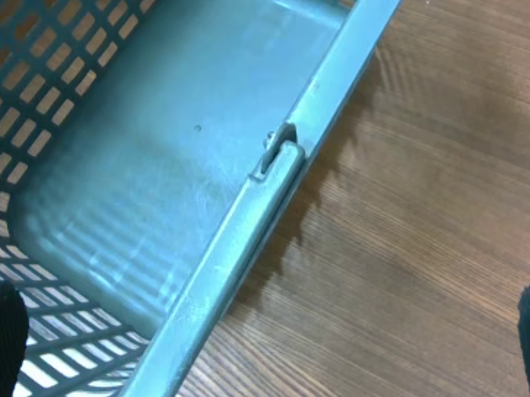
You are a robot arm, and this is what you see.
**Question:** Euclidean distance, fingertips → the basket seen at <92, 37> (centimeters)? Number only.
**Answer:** 41.6

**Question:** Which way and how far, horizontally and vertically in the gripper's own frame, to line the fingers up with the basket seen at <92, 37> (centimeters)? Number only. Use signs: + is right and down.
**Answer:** [-17.4, 3.8]

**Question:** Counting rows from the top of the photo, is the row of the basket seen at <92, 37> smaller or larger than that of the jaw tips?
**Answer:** smaller

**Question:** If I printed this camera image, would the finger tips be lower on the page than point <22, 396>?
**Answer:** no

